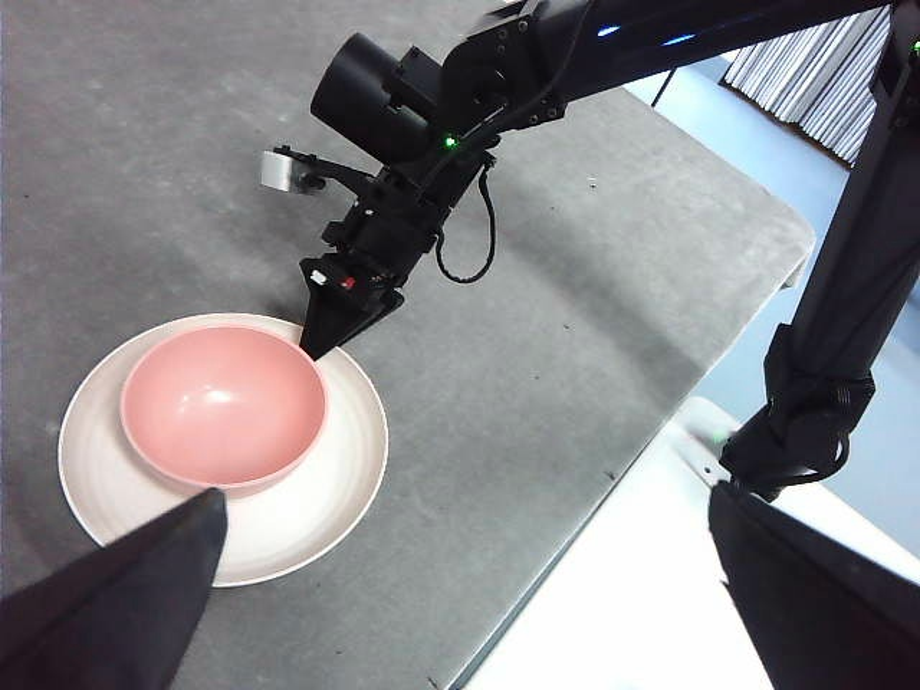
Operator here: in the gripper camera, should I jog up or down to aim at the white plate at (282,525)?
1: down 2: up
1
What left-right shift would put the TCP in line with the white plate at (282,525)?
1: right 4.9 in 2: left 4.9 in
2
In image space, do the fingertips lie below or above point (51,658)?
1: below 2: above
2
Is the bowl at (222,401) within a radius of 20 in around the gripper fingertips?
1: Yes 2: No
1
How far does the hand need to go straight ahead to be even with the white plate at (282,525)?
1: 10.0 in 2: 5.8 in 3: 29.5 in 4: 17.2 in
1
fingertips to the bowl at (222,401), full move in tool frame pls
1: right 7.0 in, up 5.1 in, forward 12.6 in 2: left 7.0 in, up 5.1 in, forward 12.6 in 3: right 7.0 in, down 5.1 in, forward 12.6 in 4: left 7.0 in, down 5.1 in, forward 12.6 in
4
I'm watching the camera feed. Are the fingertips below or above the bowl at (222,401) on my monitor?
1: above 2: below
2
